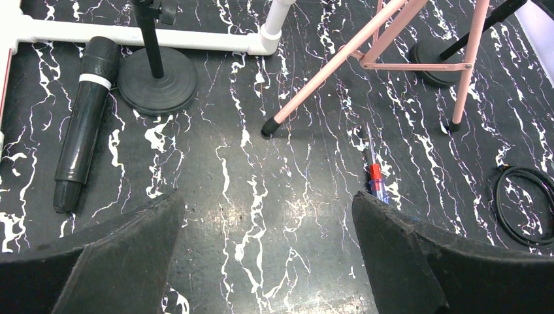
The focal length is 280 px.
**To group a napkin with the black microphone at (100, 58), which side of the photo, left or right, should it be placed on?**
Left

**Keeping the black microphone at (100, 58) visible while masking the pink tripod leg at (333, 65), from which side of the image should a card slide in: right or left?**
Right

